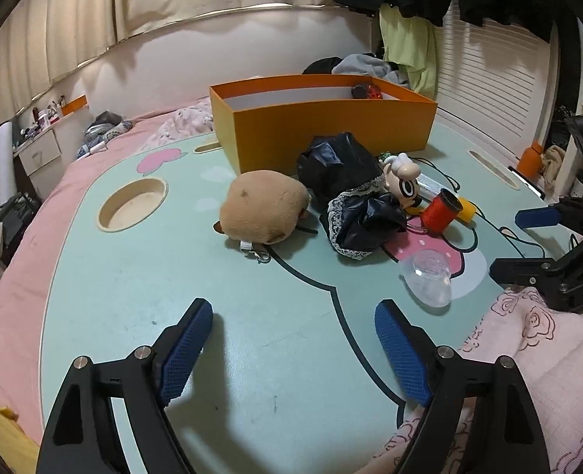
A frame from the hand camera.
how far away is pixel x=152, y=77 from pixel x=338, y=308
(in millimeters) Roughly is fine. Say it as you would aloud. one thousand five hundred sixty-four millimetres
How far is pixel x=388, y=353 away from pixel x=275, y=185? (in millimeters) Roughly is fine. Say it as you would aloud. one hundred ten millimetres
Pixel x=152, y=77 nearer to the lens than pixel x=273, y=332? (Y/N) N
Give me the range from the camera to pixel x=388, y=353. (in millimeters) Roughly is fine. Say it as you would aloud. ninety-three millimetres
